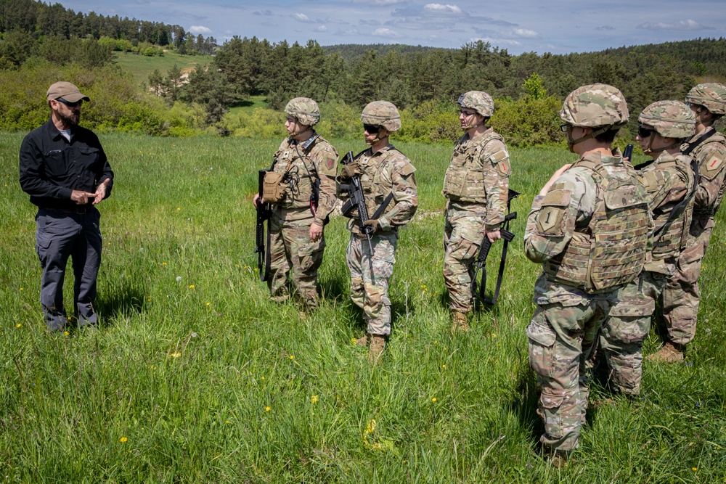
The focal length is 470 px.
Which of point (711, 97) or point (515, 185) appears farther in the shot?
point (515, 185)

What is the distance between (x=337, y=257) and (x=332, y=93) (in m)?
65.9

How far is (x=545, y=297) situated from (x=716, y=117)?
10.2 ft

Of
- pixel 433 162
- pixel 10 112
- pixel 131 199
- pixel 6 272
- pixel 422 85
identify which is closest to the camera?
pixel 6 272

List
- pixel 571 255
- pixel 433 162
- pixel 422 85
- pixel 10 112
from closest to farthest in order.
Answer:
pixel 571 255 → pixel 433 162 → pixel 10 112 → pixel 422 85

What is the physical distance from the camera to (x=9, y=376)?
3.39 m

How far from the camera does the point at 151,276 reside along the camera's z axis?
17.6 feet

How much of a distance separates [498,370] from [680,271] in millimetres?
2073

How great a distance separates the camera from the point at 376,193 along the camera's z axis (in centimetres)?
416

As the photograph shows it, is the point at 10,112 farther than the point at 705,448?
Yes

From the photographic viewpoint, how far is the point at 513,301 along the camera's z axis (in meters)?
5.14

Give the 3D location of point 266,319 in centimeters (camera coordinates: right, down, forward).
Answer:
(-95, 76, 463)

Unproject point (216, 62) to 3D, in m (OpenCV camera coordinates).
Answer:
(-24.79, -30.51, 79.94)

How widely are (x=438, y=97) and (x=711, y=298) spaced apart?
6814 cm

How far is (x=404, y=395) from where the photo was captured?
3.41 meters

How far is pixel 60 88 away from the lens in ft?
12.8

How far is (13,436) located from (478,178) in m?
4.19

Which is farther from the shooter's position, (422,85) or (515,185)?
(422,85)

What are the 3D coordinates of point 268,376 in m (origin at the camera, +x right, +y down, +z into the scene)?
(-0.74, 1.04, 3.67)

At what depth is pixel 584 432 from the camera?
10.3 ft

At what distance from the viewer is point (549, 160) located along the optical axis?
17.3 meters

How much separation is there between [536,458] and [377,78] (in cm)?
7479

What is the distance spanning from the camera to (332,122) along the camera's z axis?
165ft
